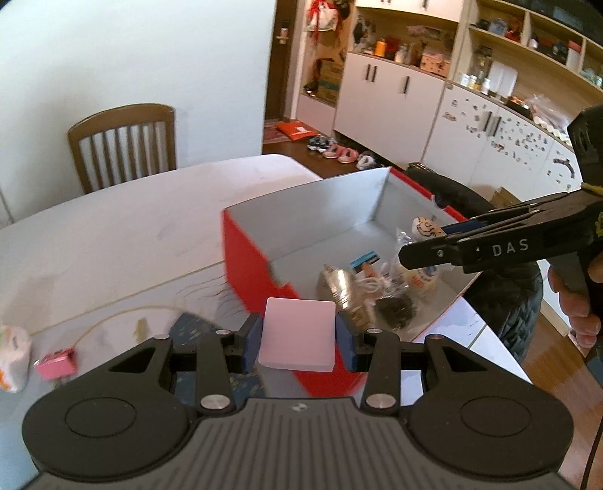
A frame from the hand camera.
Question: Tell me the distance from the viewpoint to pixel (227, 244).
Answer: Pixel (227, 244) has a depth from the camera of 0.304 m.

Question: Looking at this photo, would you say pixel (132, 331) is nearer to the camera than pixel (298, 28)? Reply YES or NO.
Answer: YES

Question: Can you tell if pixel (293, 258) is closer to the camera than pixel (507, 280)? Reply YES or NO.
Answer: YES

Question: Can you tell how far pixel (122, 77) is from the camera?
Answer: In camera coordinates, pixel (122, 77) has a depth of 0.765 m.

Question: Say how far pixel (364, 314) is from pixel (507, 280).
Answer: In the real scene, pixel (364, 314) and pixel (507, 280) are separated by 0.398 m, point to point.

